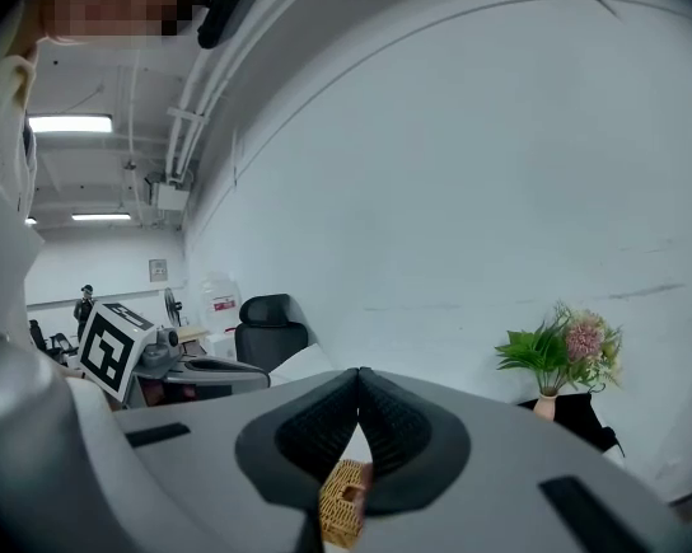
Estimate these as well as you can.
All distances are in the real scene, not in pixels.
distance from the spot at pixel (261, 178) to the spot at pixel (384, 279)? Use a full sentence.
The spot at pixel (261, 178) and the spot at pixel (384, 279) are 1063 mm apart.
Figure out whether the spot at pixel (261, 178) or the spot at pixel (384, 279) is nearer the camera. Use a full sentence.
Looking at the spot at pixel (384, 279) and the spot at pixel (261, 178), the camera sits closer to the spot at pixel (384, 279).
What is the true 3D distance from the spot at pixel (229, 313) to the spot at pixel (439, 395)? Use a full sentence.
In the real scene, the spot at pixel (229, 313) and the spot at pixel (439, 395) are separated by 1619 mm, point to point.
